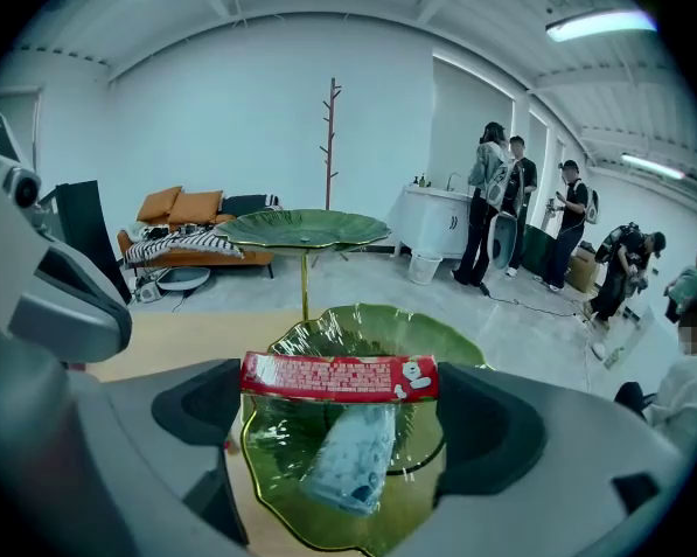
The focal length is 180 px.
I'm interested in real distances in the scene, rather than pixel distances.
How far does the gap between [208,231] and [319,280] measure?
1100mm

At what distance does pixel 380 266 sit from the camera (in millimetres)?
1803

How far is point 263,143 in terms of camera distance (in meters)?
1.39

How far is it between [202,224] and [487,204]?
2.56m

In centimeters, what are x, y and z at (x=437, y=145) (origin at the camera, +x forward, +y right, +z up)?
(160.5, 101.5, 148.9)

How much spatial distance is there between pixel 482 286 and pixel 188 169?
3.31 m

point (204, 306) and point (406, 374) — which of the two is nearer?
point (406, 374)

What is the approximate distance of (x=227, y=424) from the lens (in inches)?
2.22

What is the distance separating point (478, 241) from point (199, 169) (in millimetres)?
2879

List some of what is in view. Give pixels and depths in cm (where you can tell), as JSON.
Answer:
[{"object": "green leaf dish", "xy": [438, 338], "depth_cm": 16.7}, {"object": "pale wrapped tube", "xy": [347, 455]}, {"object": "taller leaf dish", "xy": [304, 229], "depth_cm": 20.9}, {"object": "red packet", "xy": [336, 375], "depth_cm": 8.2}]

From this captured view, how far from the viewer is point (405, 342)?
0.17 m

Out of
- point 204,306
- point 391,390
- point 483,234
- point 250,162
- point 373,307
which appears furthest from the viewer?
point 250,162

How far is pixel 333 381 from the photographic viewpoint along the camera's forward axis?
8.0 centimetres

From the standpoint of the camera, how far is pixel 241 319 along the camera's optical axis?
386 millimetres

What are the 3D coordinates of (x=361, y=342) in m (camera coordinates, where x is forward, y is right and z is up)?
(0.158, 0.012, -0.059)

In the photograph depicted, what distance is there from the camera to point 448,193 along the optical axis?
1.39m

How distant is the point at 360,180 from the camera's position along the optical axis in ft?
5.65

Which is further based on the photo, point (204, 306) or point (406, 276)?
point (406, 276)
